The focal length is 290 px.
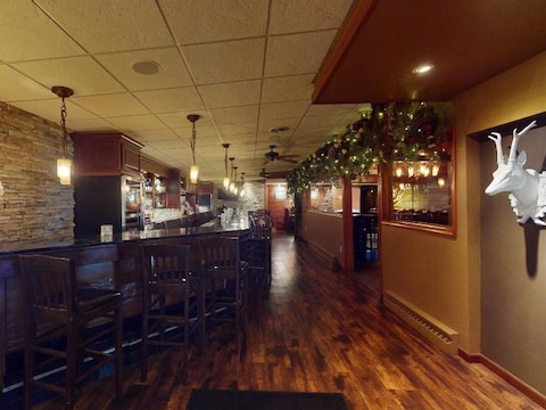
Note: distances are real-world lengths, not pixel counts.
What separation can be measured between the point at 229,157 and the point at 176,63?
4685 millimetres

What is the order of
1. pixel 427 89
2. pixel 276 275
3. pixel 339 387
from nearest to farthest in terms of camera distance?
pixel 339 387 → pixel 427 89 → pixel 276 275

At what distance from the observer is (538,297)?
2302mm

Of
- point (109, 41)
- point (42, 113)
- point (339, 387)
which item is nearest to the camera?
point (109, 41)

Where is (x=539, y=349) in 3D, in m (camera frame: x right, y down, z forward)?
(1.86, 1.02, 2.28)

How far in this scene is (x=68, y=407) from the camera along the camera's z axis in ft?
5.41

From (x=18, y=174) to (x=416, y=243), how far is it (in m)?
4.71

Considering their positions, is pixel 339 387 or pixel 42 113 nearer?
pixel 339 387

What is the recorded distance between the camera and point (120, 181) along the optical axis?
4.37 m

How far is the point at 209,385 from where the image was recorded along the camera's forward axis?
2.20m

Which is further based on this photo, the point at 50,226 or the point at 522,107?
the point at 50,226

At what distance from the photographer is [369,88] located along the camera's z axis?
2617 millimetres

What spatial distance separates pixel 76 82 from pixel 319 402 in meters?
3.37

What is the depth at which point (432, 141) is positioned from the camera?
3.12m

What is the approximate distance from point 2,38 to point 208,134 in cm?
300

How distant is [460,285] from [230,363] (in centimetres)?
222

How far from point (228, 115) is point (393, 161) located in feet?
6.90

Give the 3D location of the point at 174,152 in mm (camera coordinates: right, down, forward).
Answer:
(-2152, -1143, 5990)

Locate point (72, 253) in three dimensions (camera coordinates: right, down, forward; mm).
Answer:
(-1593, 382, 2098)

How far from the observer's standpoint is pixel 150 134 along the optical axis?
450 centimetres

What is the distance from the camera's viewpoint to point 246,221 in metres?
5.46

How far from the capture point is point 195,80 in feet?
8.60

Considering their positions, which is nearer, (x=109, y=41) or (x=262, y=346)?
(x=109, y=41)
